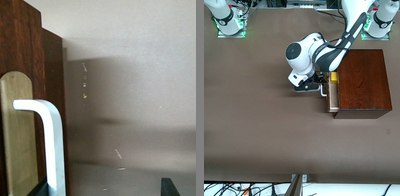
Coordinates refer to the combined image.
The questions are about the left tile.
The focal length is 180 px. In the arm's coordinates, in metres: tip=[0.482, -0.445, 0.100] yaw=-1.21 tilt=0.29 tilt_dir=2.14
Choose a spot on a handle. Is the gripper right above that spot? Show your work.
Handle: pixel (55, 153)
Going straight down, the gripper lands at: (133, 145)
Gap right in the image ~ -0.026 m
Gap up in the image ~ 0.038 m (measured in the arm's xy plane; from this camera angle, the point appears below the landing spot)
Image right, in the arm's axes = (cos(yaw), sin(yaw)) = (cos(-1.21), sin(-1.21)) = (0.353, -0.936)
Image up, in the arm's axes = (-sin(yaw), cos(yaw)) = (0.936, 0.353)
Move = gap right * image right + gap up * image up = -0.026 * (0.353, -0.936) + 0.038 * (0.936, 0.353) = (0.026, 0.038) m
New position = tip + move = (0.482, -0.445) + (0.026, 0.038) = (0.508, -0.407) m
Distance to move = sqrt(0.026**2 + 0.038**2) = 0.046 m
Lined up (within 0.02 m)? 0.046 >= 0.02, so no
